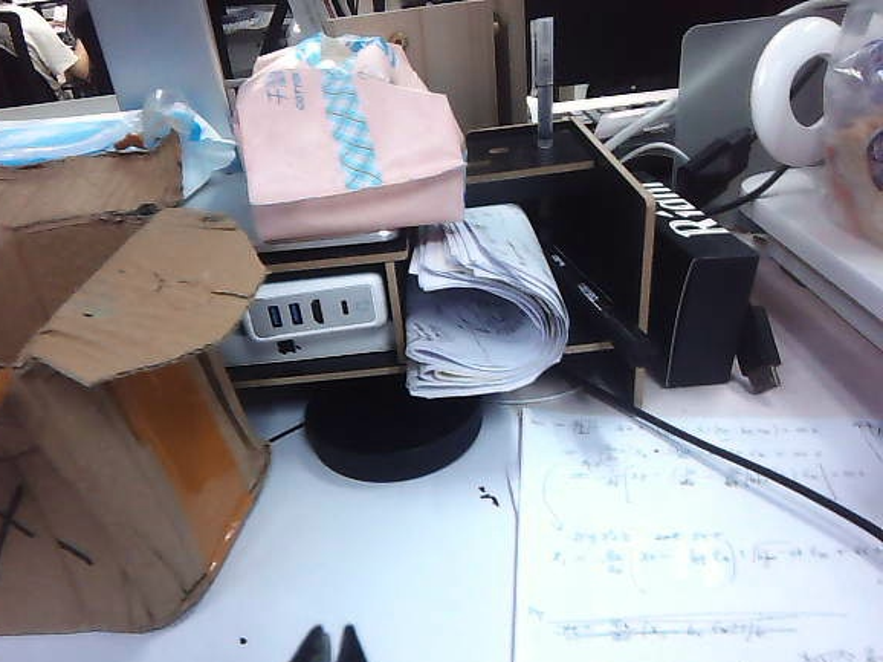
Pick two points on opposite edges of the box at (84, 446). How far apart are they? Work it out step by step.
Physical span ~ 21.7 cm
Endpoints: (78, 158), (89, 629)
Span in the image = sqrt((89 - 78)**2 + (629 - 158)**2) = 471 px
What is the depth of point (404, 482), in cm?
36.1
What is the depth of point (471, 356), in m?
0.350
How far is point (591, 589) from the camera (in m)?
0.289
